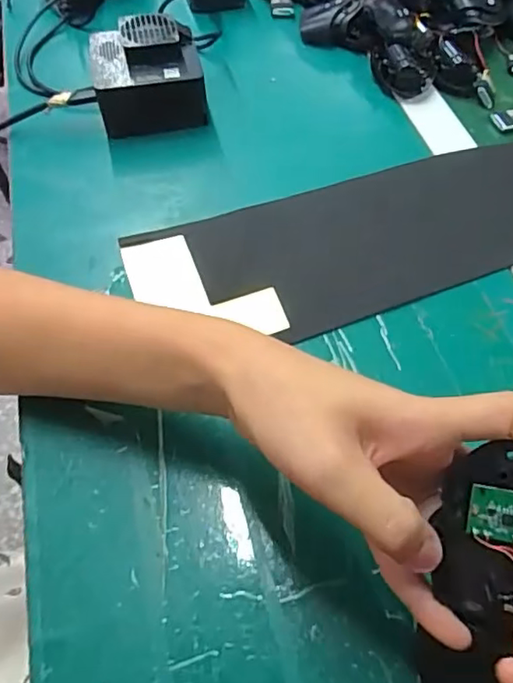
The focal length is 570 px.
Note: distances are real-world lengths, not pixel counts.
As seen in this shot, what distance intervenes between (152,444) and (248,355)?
0.106 metres

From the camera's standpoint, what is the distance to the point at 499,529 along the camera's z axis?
0.704 feet

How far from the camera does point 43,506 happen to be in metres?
0.300

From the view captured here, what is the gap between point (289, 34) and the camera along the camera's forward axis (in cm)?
48.9

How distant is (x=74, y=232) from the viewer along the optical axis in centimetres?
38.0

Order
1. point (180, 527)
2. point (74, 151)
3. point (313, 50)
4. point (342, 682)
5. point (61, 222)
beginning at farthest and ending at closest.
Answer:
point (313, 50), point (74, 151), point (61, 222), point (180, 527), point (342, 682)

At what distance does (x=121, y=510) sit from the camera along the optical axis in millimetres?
296

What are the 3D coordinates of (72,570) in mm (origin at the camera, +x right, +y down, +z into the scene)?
(-82, 101, 285)

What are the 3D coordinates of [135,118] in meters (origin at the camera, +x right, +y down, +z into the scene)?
(-0.090, -0.167, 0.414)

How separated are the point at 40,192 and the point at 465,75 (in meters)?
0.358

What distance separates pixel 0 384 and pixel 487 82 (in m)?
0.436

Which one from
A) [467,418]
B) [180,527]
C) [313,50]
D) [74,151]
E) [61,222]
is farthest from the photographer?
[313,50]

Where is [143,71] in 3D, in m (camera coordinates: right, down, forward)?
(-0.080, -0.193, 0.390)

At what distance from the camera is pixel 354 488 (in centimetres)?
19.5

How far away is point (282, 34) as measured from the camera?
491mm

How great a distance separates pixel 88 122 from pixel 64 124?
0.018 meters

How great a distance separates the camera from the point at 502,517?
0.703 ft

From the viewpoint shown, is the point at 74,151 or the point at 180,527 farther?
the point at 74,151

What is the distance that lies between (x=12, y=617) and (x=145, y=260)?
0.250m

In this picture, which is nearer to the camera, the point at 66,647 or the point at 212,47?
the point at 66,647

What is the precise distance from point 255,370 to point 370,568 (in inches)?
4.74

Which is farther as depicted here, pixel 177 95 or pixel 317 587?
pixel 177 95

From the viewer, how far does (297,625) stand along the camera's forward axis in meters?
0.271
